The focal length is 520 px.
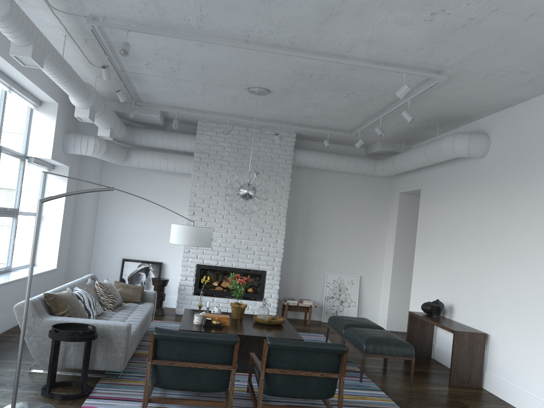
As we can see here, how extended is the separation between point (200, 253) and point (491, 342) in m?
4.64

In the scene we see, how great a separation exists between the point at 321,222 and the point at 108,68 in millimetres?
5068

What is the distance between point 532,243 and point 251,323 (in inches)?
125

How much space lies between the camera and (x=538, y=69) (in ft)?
15.4

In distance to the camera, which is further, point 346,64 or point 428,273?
point 428,273

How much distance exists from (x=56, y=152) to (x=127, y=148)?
146cm

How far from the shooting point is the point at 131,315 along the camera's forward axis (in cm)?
581

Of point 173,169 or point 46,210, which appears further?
point 173,169

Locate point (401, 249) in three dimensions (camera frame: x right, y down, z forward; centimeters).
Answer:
(229, 80, 916)

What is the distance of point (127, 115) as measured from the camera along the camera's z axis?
27.1 ft

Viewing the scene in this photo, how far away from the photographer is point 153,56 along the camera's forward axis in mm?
5606

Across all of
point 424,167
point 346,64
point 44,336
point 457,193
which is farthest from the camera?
point 424,167

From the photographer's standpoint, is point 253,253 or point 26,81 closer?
point 26,81

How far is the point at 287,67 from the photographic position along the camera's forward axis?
5450 mm

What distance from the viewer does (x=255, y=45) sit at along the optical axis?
479 centimetres

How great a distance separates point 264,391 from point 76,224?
572cm

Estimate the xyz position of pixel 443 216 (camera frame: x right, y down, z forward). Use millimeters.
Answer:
(2441, 179, 7329)

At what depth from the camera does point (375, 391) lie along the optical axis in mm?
5167

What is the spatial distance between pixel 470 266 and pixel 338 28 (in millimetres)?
3634

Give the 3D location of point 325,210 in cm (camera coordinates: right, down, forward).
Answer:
(98, 11, 943)

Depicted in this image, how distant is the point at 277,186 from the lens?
28.7 ft

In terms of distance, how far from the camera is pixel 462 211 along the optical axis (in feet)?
22.3

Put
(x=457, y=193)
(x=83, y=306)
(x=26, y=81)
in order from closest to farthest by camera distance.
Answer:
1. (x=83, y=306)
2. (x=26, y=81)
3. (x=457, y=193)
